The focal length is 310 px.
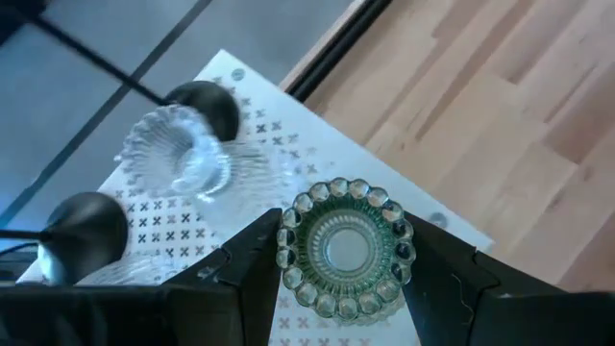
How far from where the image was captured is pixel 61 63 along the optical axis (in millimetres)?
1821

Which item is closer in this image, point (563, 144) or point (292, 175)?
point (292, 175)

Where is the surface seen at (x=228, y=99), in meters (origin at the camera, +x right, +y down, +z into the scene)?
(-0.058, -0.055, 0.222)

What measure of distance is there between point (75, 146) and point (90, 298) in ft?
6.613

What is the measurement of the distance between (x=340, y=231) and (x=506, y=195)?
0.291 metres

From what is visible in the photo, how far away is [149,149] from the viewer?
132 mm

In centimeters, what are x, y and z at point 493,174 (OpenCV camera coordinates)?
(19.0, -0.2, 32.0)

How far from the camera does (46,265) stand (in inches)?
8.10

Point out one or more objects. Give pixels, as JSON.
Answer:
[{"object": "clear-greenish glass candle stick holder", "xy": [343, 247]}]

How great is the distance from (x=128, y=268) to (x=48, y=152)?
6.398 feet

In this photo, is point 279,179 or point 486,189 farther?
point 486,189

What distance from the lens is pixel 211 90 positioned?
0.729 feet

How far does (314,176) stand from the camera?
0.647 ft

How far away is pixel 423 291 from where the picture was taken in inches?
3.20

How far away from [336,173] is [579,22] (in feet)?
1.173

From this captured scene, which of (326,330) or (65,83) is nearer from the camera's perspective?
(326,330)

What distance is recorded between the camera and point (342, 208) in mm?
91

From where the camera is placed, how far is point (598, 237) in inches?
11.18
